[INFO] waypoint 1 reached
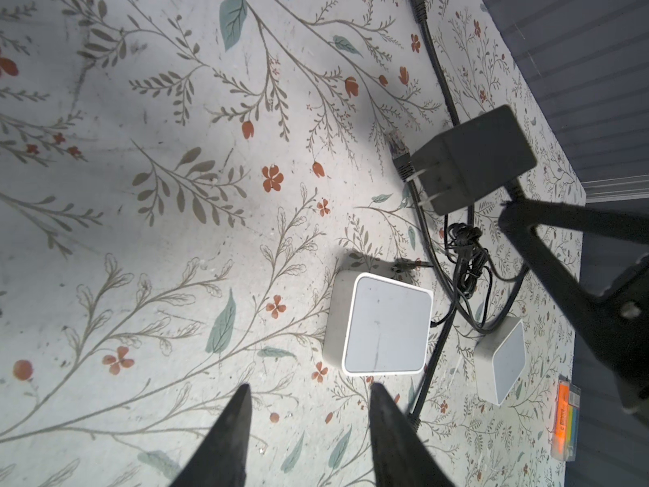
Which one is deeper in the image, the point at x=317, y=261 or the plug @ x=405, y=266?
the plug @ x=405, y=266

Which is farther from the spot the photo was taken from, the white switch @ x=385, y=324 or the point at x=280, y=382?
the white switch @ x=385, y=324

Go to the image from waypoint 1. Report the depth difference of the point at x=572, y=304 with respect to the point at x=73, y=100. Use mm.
~23 mm

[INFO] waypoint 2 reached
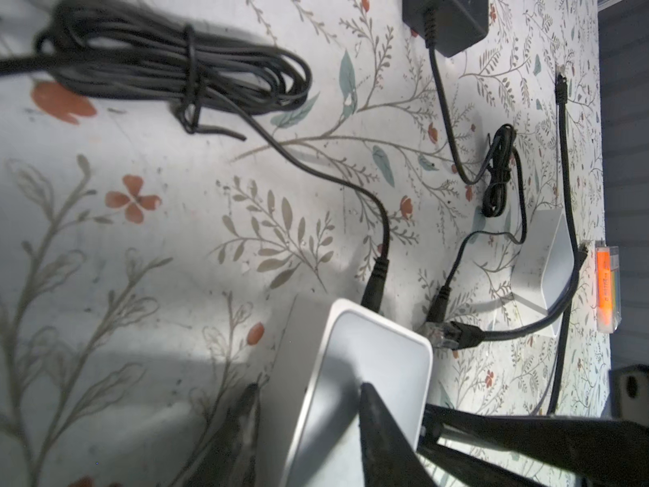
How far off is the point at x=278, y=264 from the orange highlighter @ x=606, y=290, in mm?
~638 mm

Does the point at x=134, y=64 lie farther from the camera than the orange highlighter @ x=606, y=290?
no

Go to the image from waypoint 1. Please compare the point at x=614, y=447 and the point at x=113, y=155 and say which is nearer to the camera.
the point at x=113, y=155

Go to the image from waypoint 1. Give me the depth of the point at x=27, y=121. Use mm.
~107 mm

